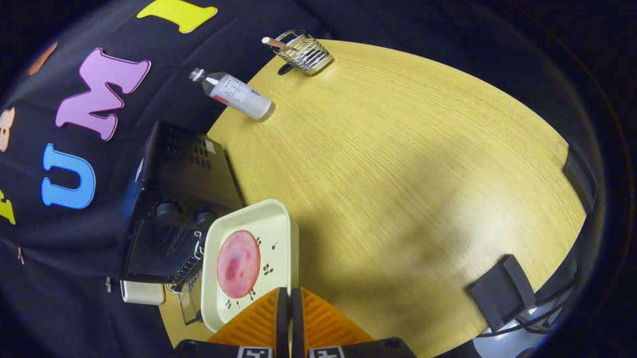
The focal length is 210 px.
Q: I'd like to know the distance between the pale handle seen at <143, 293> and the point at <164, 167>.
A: 0.586 m
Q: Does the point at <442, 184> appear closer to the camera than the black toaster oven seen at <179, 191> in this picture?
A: Yes
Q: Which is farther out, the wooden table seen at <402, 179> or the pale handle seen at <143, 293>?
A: The pale handle
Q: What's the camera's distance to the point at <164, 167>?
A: 0.257 m
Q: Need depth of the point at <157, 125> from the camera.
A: 0.333 m
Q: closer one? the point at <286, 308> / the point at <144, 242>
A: The point at <286, 308>
